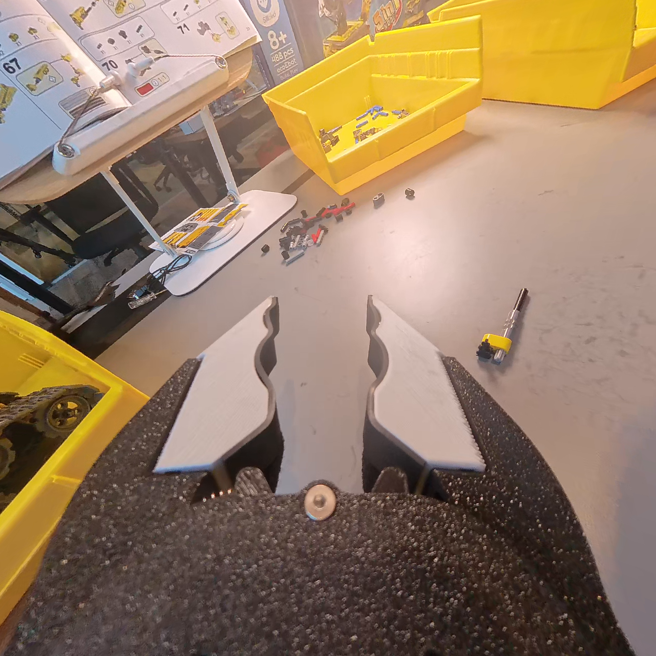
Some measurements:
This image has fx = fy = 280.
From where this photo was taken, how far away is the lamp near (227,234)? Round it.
about 40 cm
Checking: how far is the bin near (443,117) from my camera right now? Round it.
about 33 cm
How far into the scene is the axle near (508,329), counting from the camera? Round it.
about 17 cm
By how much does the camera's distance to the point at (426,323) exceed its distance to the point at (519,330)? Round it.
about 3 cm
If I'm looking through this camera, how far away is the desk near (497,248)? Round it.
about 22 cm
